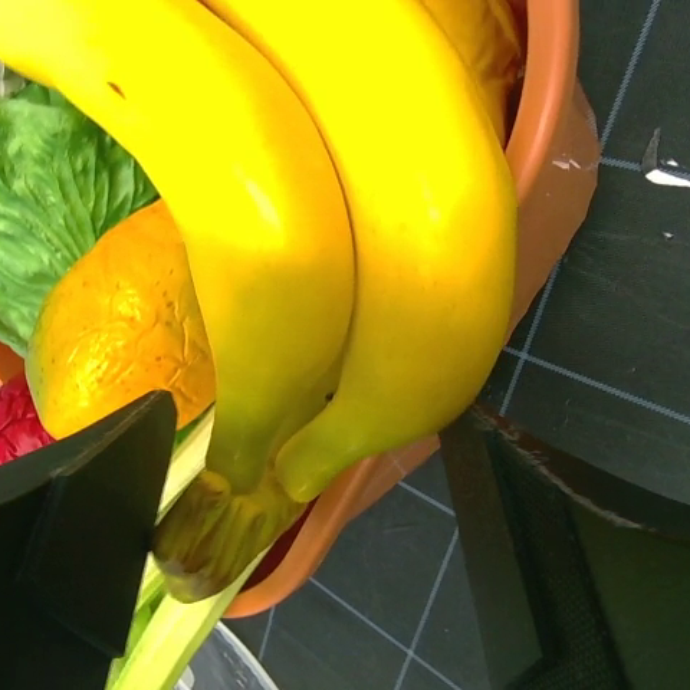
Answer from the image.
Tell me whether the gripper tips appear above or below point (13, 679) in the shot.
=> above
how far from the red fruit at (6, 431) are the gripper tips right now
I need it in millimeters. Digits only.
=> 128
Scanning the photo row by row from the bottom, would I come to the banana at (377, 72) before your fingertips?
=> no
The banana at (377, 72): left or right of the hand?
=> right
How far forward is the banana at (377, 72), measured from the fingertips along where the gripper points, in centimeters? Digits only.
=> 2.8
